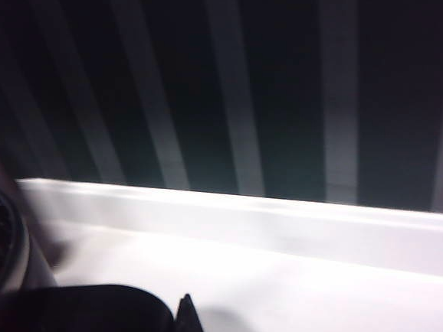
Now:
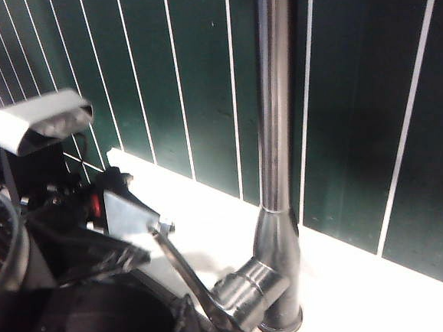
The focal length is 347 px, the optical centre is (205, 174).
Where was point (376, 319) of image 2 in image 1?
[124, 239]
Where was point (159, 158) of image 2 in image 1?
out of view
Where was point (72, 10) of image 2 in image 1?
out of view
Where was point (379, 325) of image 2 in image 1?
[125, 243]
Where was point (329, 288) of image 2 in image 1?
[92, 229]
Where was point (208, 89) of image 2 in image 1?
out of view
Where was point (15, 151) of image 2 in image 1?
out of view
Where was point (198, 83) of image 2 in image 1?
out of view
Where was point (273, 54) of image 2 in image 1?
out of view
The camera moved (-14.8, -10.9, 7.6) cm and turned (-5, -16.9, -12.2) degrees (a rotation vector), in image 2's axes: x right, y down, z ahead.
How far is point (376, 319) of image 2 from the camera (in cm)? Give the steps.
Match in image 1: (124, 239)
Lens distortion: small
With the camera's turn undone = (124, 239) rotated by (5, 16.9, 12.2) degrees = (219, 200)
Parallax in x = 219 - 376 = -157 px
Pixels from centre = 219 - 205 = 14 px
Depth = (focal length × move right - pixels from centre × move ahead) / parallax = (347 × (-14.8) - 14 × 7.6) / (-157) = (-5135.6 - 106.4) / (-157) = -5242 / (-157) = 33.4 cm
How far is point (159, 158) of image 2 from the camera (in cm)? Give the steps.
Match in image 1: out of view, so can't triangulate
Estimated depth ≈ 49.5 cm
